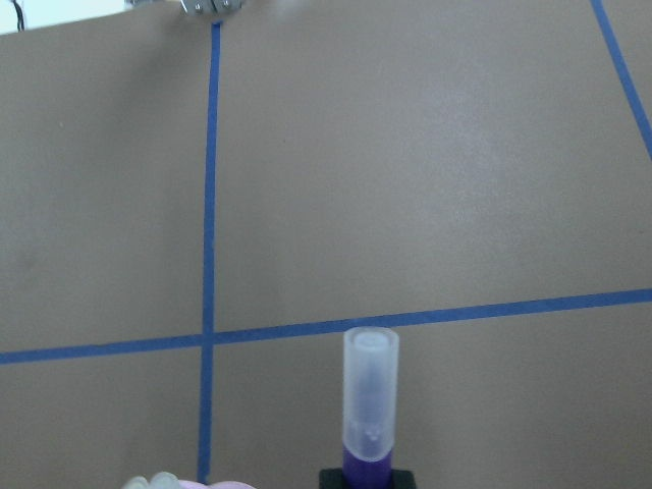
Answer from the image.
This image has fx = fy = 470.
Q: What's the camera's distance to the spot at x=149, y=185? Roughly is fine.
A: 46cm.
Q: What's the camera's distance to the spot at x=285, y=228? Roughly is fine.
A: 42cm.
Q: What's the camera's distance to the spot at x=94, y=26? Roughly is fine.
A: 57cm.
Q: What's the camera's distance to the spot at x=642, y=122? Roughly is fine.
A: 42cm.
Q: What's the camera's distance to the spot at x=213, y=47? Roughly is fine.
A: 52cm.
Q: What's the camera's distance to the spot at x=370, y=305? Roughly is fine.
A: 38cm.
